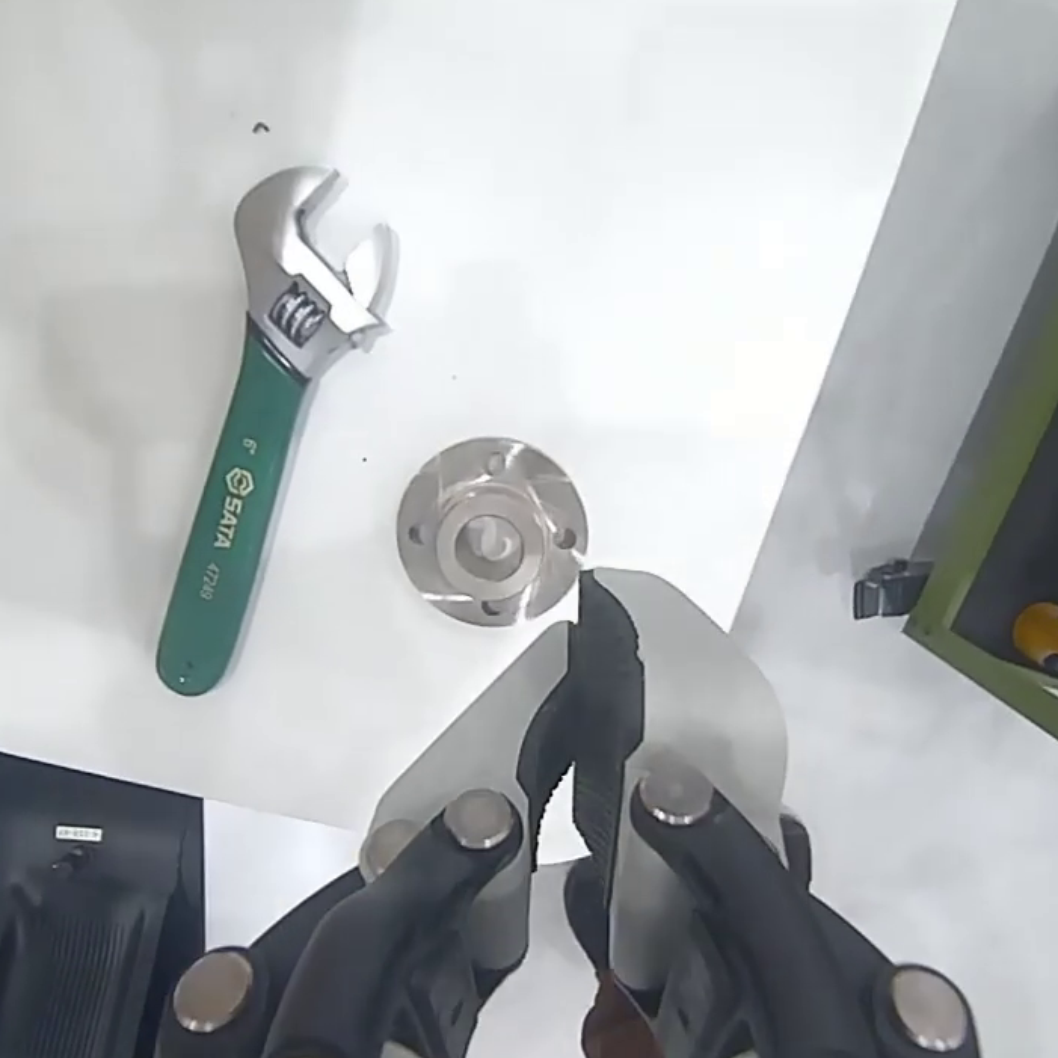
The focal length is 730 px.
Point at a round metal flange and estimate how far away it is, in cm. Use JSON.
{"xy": [489, 530], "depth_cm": 21.7}
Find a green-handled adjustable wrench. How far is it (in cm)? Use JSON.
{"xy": [308, 308], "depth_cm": 18.6}
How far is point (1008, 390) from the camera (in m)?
0.831
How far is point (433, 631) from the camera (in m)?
0.227
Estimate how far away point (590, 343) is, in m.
0.200
